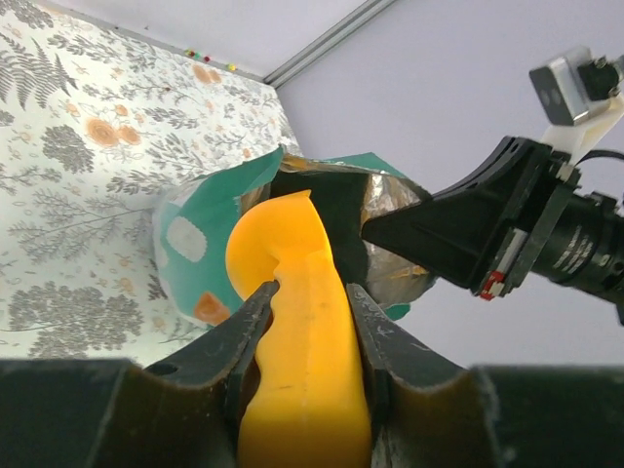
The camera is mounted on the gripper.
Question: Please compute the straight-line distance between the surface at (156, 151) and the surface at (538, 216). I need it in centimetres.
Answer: 51.4 centimetres

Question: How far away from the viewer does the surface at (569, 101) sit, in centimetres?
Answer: Close to 24.4 centimetres.

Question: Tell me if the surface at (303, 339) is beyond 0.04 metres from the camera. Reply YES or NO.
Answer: YES.

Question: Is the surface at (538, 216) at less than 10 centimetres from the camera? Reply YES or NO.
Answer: NO.

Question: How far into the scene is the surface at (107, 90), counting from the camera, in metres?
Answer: The camera is 0.573 metres from the surface at (107, 90).

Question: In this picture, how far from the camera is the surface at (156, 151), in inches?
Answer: The camera is 23.6 inches from the surface at (156, 151).

